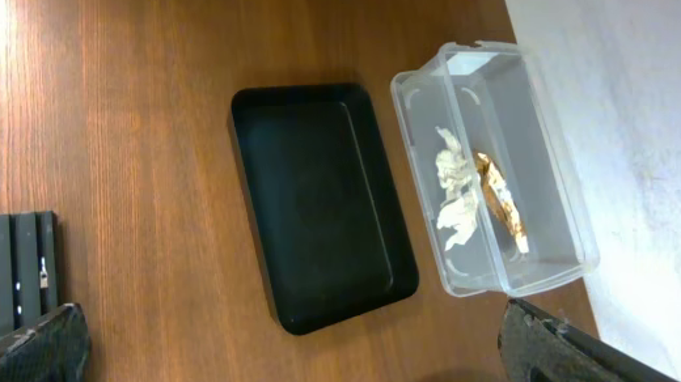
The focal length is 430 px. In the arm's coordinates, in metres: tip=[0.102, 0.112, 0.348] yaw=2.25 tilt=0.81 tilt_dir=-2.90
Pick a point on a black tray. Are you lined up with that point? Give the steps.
Black tray: at (328, 212)
Where the gripper would land if it went straight down: (147, 293)
Error right in the image ≈ 0.200 m
Error up in the image ≈ 0.096 m
Image right, in the arm's axes = (cos(yaw), sin(yaw)) = (cos(2.25), sin(2.25)) = (-0.628, 0.778)
Image up, in the arm's axes = (-sin(yaw), cos(yaw)) = (-0.778, -0.628)
Move = error right × image right + error up × image up = 0.200 × (-0.628, 0.778) + 0.096 × (-0.778, -0.628) = (-0.200, 0.095) m
Goal = tip + move = (0.102, 0.112) + (-0.200, 0.095) = (-0.098, 0.207) m
Length of the move = √((-0.200)² + 0.095²) = 0.221 m
Lined up (within 0.02 m)? 0.221 ≥ 0.02, so no
